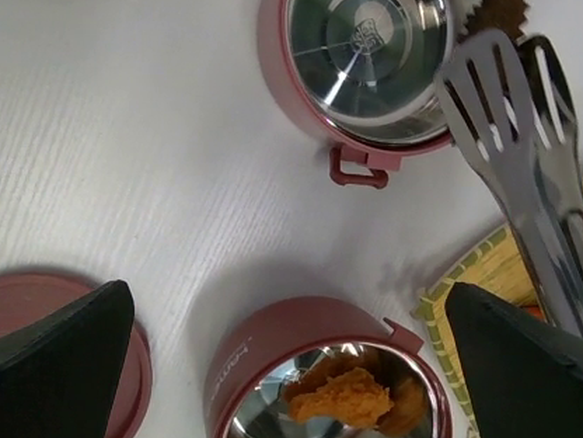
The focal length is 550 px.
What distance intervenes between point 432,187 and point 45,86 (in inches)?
10.34

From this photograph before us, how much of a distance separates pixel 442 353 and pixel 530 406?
1.053 ft

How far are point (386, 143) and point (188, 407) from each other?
0.225 m

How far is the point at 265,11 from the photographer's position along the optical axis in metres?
0.345

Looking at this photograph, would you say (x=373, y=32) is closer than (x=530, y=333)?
No

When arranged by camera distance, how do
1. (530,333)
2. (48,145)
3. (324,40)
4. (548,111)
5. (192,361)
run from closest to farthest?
(530,333), (548,111), (48,145), (324,40), (192,361)

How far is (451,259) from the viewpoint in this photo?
1.342 feet

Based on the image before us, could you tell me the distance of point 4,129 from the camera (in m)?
0.322

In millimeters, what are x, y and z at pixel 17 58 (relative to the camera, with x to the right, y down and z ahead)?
(-158, -93, 317)

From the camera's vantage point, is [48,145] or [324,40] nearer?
[48,145]

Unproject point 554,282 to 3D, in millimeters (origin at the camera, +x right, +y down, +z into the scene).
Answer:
(111, 27, 228)

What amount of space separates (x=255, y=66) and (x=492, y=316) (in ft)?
0.879

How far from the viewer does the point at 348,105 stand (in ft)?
1.191

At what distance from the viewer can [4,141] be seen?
12.73 inches

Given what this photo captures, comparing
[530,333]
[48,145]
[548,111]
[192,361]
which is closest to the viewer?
[530,333]

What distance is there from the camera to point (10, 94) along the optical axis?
0.320 meters

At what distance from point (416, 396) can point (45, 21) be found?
318 millimetres

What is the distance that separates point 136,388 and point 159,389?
16mm

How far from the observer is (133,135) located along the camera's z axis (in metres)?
0.340

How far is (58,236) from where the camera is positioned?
13.40 inches

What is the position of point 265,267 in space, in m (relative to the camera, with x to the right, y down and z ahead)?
(-0.018, 0.033, 0.376)

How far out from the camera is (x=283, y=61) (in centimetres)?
28.9

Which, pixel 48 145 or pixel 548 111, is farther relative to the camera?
pixel 48 145
